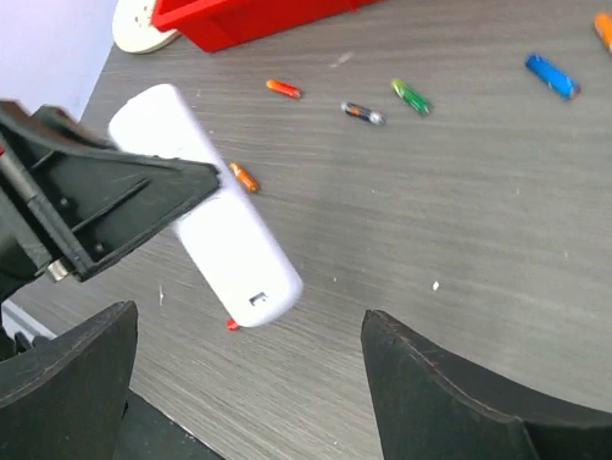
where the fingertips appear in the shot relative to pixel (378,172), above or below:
below
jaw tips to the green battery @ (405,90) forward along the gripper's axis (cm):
26.7
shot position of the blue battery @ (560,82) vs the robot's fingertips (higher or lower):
higher
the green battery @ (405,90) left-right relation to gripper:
right
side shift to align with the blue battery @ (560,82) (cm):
right: 20.3
